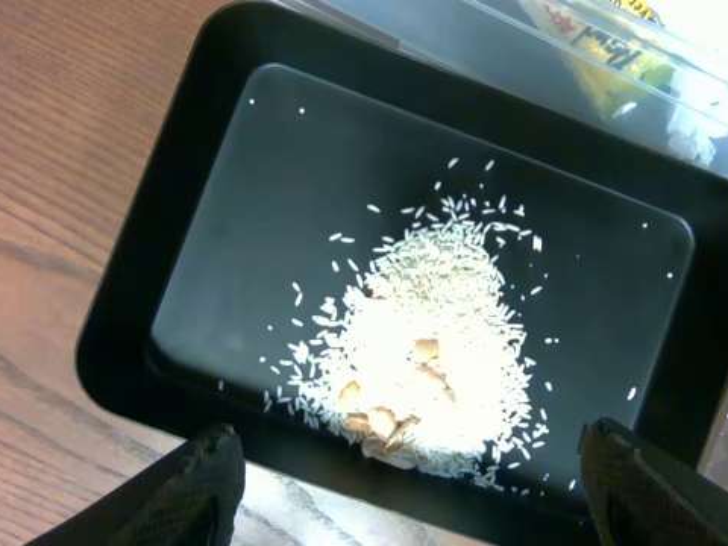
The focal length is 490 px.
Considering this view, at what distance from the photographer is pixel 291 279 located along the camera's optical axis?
0.817ft

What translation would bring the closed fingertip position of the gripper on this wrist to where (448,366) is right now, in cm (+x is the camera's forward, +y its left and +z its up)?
(14.7, -3.4, -1.2)

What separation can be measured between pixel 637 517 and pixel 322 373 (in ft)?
0.604

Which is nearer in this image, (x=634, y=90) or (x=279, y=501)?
(x=634, y=90)

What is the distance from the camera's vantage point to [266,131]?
0.825 ft

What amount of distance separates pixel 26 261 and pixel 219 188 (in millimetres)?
101

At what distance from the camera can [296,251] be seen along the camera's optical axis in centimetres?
24.9

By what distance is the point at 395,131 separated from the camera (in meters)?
0.249

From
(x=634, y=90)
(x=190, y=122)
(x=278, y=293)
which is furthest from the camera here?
(x=278, y=293)

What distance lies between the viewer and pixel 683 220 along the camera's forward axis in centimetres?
24.2

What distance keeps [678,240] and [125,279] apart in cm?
27.0

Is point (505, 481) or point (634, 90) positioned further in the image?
point (505, 481)

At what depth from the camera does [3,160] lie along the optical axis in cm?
25.9

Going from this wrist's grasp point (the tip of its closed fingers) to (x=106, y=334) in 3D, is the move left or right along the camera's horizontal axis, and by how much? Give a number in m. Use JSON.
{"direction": "left", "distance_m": 0.119}

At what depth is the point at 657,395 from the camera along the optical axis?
0.237m

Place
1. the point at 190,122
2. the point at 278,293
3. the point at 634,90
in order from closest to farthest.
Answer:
the point at 634,90 → the point at 190,122 → the point at 278,293

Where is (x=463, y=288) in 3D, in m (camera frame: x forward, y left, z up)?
(0.244, -0.050, -0.008)

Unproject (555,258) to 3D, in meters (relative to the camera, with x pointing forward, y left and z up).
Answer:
(0.245, -0.098, 0.007)

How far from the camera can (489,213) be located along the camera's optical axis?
0.246m

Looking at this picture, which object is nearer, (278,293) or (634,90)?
(634,90)

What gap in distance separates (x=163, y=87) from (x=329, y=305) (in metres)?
0.139

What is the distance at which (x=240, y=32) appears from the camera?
8.91 inches

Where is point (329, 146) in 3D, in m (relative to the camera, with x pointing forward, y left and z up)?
(0.250, 0.017, 0.064)

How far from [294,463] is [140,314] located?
0.102 meters

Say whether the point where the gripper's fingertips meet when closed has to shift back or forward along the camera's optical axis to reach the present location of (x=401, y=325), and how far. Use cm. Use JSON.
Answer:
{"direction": "forward", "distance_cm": 14.9}

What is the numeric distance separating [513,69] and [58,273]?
24.0cm

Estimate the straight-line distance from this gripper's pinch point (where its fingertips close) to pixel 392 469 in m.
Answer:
0.155
